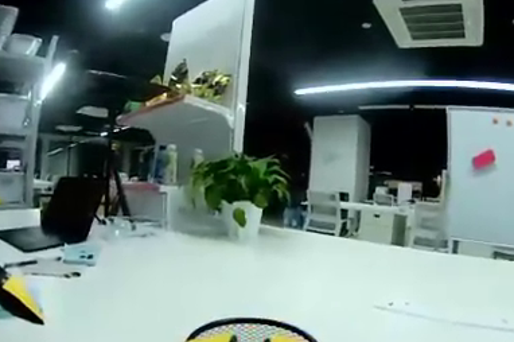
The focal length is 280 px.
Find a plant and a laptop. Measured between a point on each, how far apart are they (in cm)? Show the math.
Plant: at (238, 178), depth ~ 92.8 cm
Laptop: at (69, 213), depth ~ 79.9 cm
Offset across the image ~ 57.6 cm
Depth offset = 92.8 - 79.9 = 12.9 cm
Total distance = sqrt(offset across the image**2 + depth offset**2) = sqrt(57.6**2 + 12.9**2) = 59.0 cm
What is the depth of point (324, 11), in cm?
234.2
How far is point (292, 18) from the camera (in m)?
2.557
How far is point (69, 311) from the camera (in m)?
0.334
